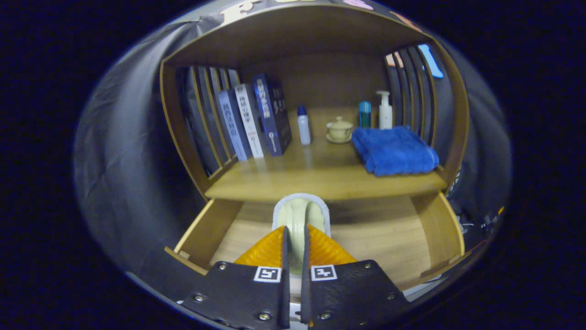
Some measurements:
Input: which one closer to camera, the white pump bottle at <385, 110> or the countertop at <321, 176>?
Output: countertop
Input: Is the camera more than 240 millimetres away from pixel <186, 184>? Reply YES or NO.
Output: YES
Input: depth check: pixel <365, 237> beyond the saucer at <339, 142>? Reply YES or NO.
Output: NO
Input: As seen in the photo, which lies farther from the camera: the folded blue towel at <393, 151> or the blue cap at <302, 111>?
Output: blue cap
